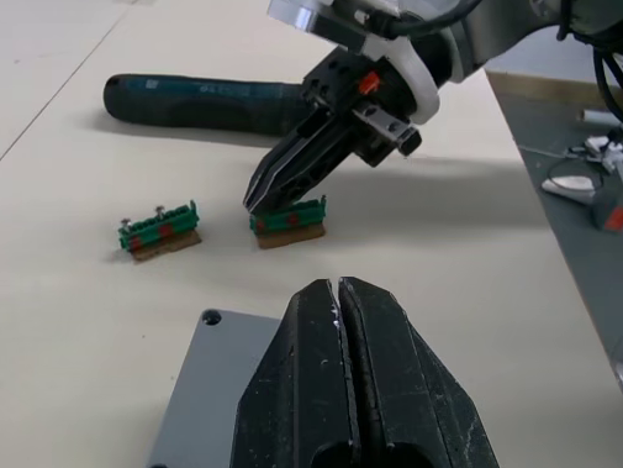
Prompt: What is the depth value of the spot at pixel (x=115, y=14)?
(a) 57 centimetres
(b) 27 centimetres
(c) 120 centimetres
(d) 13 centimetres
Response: a

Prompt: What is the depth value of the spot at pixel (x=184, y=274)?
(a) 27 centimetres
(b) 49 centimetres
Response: a

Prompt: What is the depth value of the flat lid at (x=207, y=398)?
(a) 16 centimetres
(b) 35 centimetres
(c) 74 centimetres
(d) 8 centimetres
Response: a

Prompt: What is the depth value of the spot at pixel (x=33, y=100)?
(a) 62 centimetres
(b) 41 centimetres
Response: b

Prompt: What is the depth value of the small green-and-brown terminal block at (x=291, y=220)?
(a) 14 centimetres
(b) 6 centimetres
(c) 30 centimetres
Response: c

